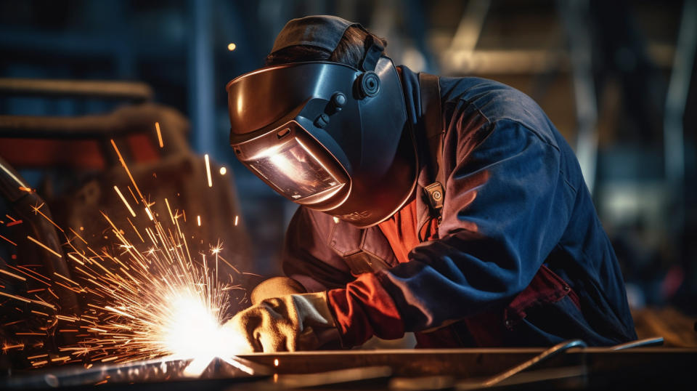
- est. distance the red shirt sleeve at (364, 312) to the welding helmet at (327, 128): 0.31 m.
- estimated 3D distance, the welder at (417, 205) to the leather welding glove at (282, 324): 0.33 m.
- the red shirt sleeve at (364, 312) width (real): 0.12 m.
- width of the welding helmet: 0.27 m.
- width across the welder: 0.47 m.
